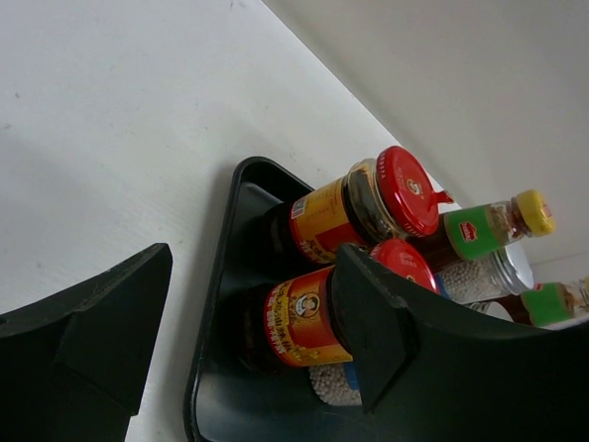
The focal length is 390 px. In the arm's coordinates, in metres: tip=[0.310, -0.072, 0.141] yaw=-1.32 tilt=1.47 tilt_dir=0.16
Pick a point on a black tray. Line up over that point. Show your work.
Black tray: pixel (233, 404)
Spot straight below the gripper: (110, 321)
Offset right in the picture ≈ 0.095 m
Offset up in the picture ≈ -0.039 m
Picture right, in the arm's axes = (cos(yaw), sin(yaw)) = (cos(-1.32), sin(-1.32)) = (0.248, -0.969)
Picture up, in the arm's axes = (-sin(yaw), cos(yaw)) = (0.969, 0.248)
Move = offset right × picture right + offset up × picture up = 0.095 × (0.248, -0.969) + (-0.039) × (0.969, 0.248) = (-0.014, -0.102) m
New position = tip + move = (0.310, -0.072) + (-0.014, -0.102) = (0.296, -0.174) m
Distance to move = √((-0.014)² + (-0.102)²) = 0.103 m
Lined up before the move (within 0.02 m)? 0.103 ≥ 0.02, so no
